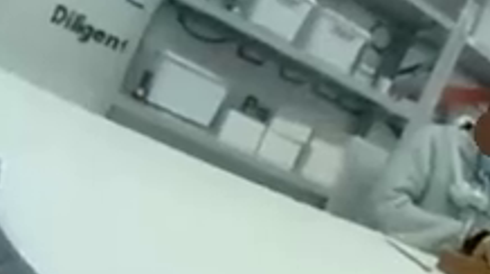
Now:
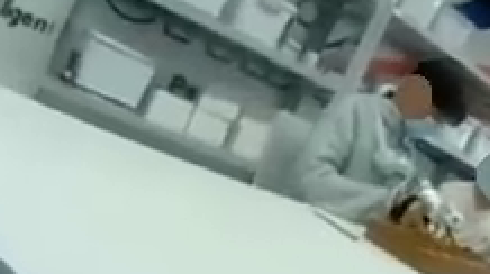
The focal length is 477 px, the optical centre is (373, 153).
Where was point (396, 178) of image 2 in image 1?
[470, 211]
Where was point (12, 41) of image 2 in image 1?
[84, 57]
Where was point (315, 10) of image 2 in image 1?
[388, 36]
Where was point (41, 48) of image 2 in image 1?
[114, 66]
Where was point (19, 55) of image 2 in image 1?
[91, 71]
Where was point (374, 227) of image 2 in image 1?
[446, 259]
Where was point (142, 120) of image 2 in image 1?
[214, 139]
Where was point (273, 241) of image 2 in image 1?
[350, 271]
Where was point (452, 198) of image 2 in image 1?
out of view
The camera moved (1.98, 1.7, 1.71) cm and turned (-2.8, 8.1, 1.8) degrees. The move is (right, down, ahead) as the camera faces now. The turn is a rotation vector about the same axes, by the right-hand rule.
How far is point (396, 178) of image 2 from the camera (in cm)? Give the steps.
Same point in image 1: (470, 211)
Lens distortion: small
Corrected for the turn = (470, 211) rotated by (2.8, -8.1, -1.8) degrees = (402, 185)
Disparity in y = 185 - 178 = 7 px, too small to triangulate
Estimated depth ≈ 144.7 cm
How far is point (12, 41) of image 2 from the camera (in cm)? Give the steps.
Same point in image 1: (84, 57)
Lens distortion: too large to triangulate
Estimated depth ≈ 197.1 cm
